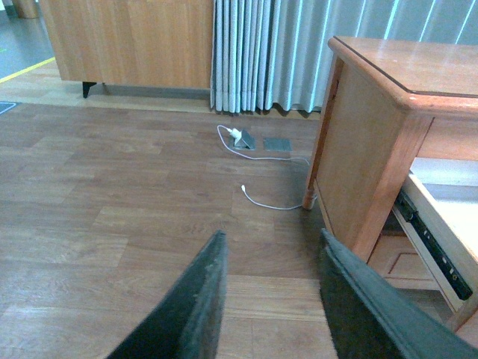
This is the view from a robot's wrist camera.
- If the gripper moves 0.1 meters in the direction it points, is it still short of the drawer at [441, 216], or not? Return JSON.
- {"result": true}
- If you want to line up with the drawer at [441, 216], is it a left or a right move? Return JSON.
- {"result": "right"}
